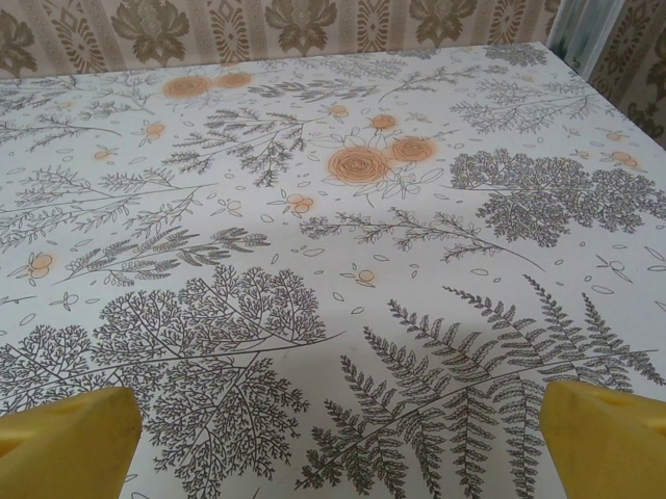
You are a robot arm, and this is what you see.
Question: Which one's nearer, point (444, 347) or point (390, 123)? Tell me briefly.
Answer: Point (444, 347), I think.

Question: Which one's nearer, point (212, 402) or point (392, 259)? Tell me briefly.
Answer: Point (212, 402), I think.

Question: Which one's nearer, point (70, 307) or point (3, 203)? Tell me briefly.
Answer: Point (70, 307), I think.

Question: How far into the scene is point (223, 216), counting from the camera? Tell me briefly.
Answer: Point (223, 216) sits about 240 millimeters away.

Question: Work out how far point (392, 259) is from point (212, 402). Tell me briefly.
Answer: About 112 millimeters apart.

